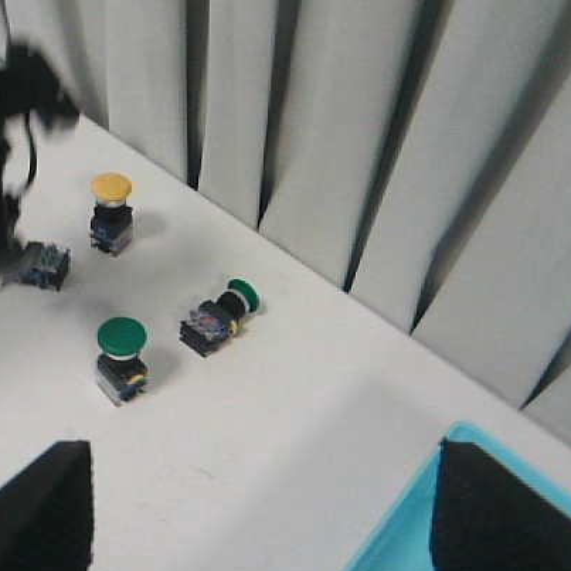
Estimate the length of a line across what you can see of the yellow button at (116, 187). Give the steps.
True size: about 3.7 cm
Opposite edges: (91, 187), (131, 187)
Size in the image = 131 - 91 = 40 px
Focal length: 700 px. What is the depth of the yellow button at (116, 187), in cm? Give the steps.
Distance = focal length * true size / size in the image = 700 * 3.7 / 40 = 64.8 cm
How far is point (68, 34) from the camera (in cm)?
79.1
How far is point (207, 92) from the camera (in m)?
0.668
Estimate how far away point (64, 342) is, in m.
0.632
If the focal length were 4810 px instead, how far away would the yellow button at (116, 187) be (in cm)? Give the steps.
Distance = focal length * true size / size in the image = 4810 * 3.7 / 40 = 444.9 cm
